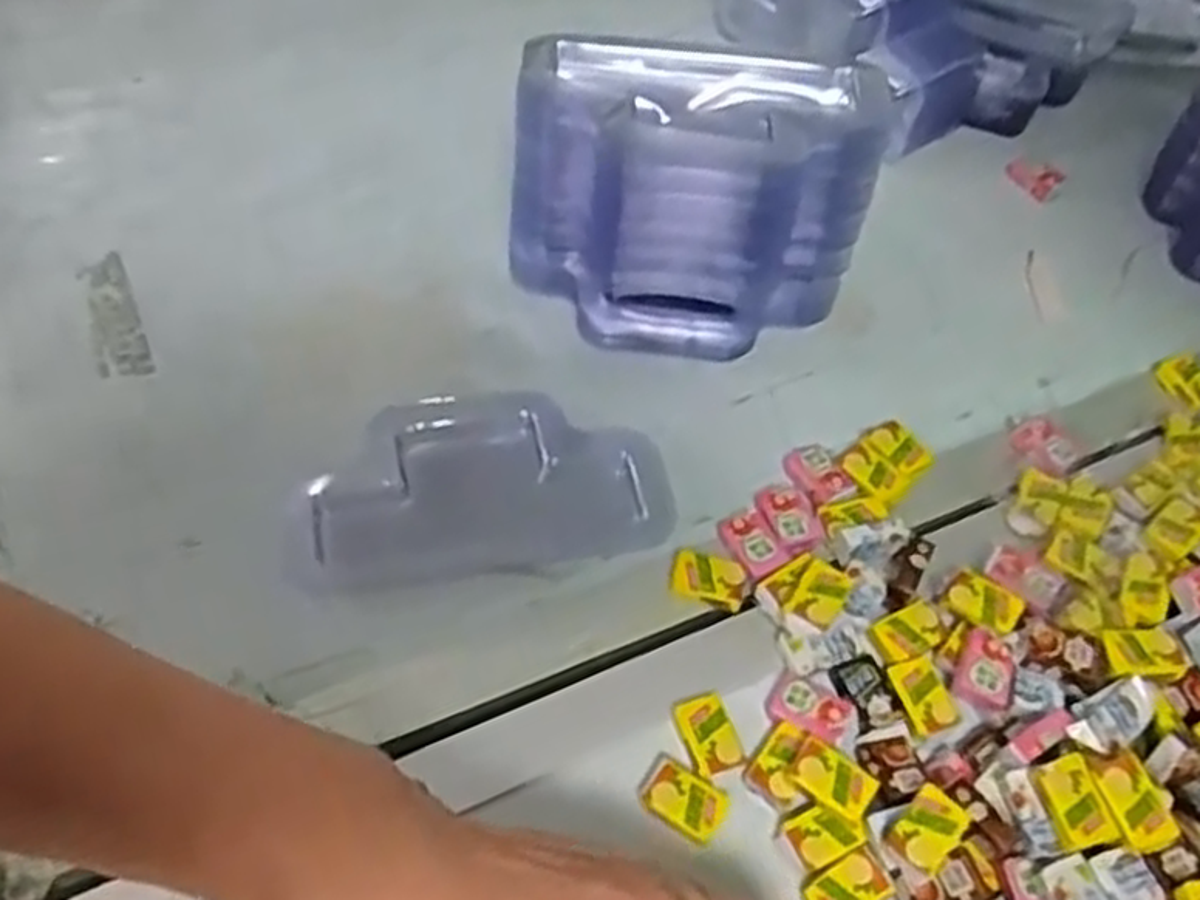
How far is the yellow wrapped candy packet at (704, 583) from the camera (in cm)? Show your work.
Edges: (670, 568), (746, 590)
True size ≈ 2.9 cm
Size in pixels = √((746 − 670)² + (590 − 568)²) = 79 px
Focal length ≈ 1100 px
Depth = focal length × true size / size in pixels = 1100 × 2.9 / 79 = 40.4 cm
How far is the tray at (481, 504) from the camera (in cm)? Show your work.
Edges: (291, 506), (664, 464)
True size ≈ 14.1 cm
Size in pixels = √((664 − 291)² + (506 − 464)²) = 375 px
Depth = focal length × true size / size in pixels = 1100 × 14.1 / 375 = 41.4 cm
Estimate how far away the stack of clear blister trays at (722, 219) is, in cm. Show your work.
Edges: (512, 177), (878, 177)
True size ≈ 14.9 cm
Size in pixels = 878 − 512 = 366 px
Depth = focal length × true size / size in pixels = 1100 × 14.9 / 366 = 44.8 cm
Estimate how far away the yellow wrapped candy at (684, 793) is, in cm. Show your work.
Edges: (647, 776), (721, 825)
True size ≈ 2.8 cm
Size in pixels = √((721 − 647)² + (825 − 776)²) = 89 px
Depth = focal length × true size / size in pixels = 1100 × 2.8 / 89 = 34.6 cm
